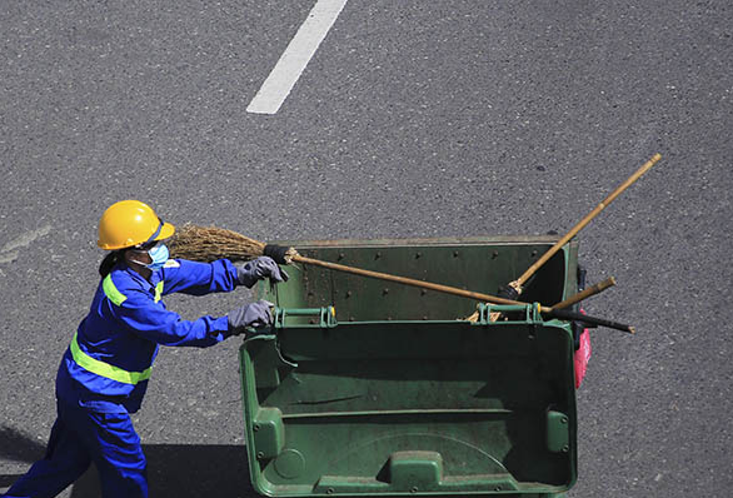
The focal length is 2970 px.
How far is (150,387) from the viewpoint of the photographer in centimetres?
1557

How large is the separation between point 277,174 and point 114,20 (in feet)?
10.9

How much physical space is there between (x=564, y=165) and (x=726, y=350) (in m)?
2.88

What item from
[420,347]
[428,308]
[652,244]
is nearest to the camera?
[420,347]

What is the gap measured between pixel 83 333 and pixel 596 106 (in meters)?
6.87

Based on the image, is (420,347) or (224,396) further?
(224,396)

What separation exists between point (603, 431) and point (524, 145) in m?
4.07

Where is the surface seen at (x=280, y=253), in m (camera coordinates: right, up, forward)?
(-0.39, -0.02, 13.51)

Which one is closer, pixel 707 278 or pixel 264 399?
pixel 264 399

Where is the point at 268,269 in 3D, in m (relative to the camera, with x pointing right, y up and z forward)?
(-0.43, -0.09, 12.99)

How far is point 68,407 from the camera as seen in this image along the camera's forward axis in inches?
506

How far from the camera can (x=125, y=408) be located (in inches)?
511

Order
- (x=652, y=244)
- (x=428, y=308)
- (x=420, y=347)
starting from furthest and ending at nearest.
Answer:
(x=652, y=244) > (x=428, y=308) > (x=420, y=347)

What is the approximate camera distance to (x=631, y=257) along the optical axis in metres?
16.8

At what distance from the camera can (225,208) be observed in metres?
17.9

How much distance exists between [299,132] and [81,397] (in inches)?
256

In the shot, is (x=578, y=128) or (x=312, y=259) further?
(x=578, y=128)

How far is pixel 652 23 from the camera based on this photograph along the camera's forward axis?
20.3m

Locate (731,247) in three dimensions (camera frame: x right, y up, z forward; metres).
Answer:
(2.07, 0.01, 16.86)

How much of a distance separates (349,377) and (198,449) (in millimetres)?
2896

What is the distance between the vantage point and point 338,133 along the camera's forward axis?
18930 millimetres

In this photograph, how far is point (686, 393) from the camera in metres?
15.1

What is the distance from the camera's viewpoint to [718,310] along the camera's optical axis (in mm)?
16043
